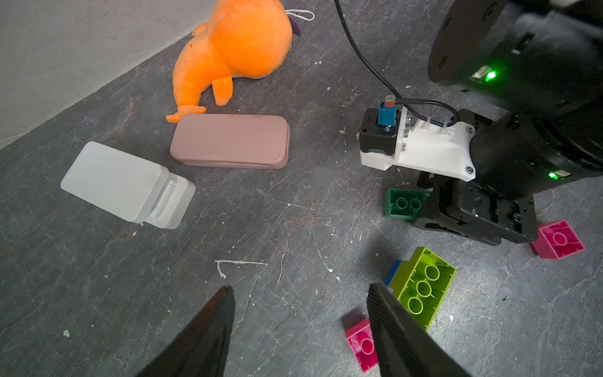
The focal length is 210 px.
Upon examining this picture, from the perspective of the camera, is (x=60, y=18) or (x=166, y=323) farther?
(x=60, y=18)

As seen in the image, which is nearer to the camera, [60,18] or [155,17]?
[60,18]

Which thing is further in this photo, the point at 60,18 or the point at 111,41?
the point at 111,41

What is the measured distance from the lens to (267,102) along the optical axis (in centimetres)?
33.5

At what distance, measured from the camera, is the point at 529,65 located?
98 millimetres

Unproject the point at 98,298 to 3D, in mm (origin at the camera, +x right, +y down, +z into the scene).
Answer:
(-259, 141, 269)

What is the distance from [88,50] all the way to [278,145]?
367 mm

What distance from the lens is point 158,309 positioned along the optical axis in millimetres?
259

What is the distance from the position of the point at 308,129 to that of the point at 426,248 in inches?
8.06

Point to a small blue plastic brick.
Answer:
[393, 271]

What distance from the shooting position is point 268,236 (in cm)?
27.4

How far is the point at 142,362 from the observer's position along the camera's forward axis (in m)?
0.244

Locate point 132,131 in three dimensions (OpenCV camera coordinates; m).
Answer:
(-0.272, -0.074, 0.340)

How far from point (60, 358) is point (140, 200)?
0.213m

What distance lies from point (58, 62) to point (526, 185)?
610mm

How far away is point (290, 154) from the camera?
0.305 meters

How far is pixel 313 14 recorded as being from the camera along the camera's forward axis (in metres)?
0.382

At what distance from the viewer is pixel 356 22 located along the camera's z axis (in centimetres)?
36.9
